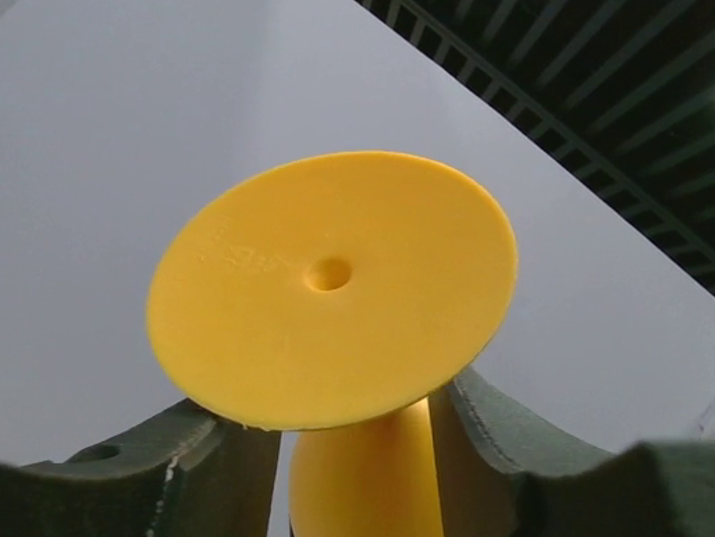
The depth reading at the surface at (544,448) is 0.07 metres.
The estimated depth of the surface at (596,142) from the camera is 2.29 metres.
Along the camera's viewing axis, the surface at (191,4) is 0.69 metres out.
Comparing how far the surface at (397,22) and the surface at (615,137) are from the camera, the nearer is the surface at (615,137).
